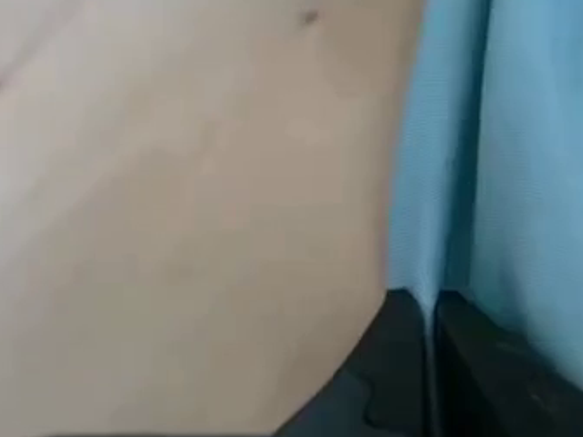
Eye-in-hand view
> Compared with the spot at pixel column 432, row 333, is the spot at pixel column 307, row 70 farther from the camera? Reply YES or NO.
YES.
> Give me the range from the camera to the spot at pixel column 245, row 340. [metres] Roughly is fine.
Approx. 0.11 m.
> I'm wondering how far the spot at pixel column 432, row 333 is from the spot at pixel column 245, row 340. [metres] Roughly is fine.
Approx. 0.04 m.
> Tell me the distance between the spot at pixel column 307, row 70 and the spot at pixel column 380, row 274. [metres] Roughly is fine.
Approx. 0.05 m.
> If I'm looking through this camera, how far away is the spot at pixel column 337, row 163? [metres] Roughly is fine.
Approx. 0.12 m.
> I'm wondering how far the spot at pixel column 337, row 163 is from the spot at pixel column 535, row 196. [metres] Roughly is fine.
Approx. 0.04 m.
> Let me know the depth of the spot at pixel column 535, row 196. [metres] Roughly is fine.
Approx. 0.10 m.
